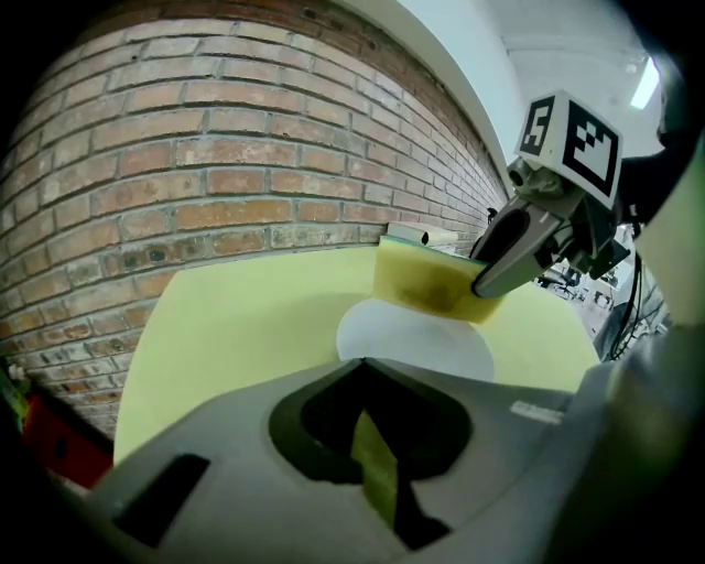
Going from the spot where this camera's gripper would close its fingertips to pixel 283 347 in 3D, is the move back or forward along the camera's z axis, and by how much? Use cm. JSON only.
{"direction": "forward", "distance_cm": 2.6}

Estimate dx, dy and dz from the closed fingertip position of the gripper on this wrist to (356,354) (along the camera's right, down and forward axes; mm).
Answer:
(-9, 9, 22)

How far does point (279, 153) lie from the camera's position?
0.875ft

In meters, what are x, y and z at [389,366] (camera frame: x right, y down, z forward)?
(0.020, 0.055, 0.097)

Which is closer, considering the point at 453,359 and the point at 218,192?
the point at 453,359

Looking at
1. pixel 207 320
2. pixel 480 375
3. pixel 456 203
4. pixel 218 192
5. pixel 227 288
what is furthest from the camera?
pixel 456 203

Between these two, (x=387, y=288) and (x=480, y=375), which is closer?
(x=480, y=375)

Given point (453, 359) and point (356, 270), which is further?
point (356, 270)

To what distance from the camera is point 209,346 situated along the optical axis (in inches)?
4.58

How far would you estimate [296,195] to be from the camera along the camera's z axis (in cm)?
32.5

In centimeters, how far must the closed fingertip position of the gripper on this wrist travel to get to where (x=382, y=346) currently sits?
4.1

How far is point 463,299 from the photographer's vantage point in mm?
163

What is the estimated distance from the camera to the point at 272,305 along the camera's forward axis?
0.19m

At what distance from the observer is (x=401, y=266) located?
0.551 feet

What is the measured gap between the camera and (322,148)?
31.1cm

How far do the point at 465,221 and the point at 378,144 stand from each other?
2.861ft

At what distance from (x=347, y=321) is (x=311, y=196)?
1.011 ft

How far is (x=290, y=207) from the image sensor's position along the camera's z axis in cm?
32.8

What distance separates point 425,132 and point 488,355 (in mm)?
708

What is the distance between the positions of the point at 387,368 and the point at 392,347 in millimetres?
56

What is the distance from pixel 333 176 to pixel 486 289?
382 mm

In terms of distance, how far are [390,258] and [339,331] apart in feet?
0.29

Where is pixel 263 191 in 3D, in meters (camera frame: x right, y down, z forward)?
(-0.185, -0.176, 0.281)

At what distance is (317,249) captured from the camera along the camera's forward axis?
408 millimetres

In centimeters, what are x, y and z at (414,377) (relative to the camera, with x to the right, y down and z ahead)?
(3.0, 5.1, 7.7)

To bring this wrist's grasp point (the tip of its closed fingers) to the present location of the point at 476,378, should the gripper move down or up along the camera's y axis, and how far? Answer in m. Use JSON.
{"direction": "down", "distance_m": 0.039}

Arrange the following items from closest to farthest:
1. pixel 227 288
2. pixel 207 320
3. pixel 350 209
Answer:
pixel 207 320 < pixel 227 288 < pixel 350 209
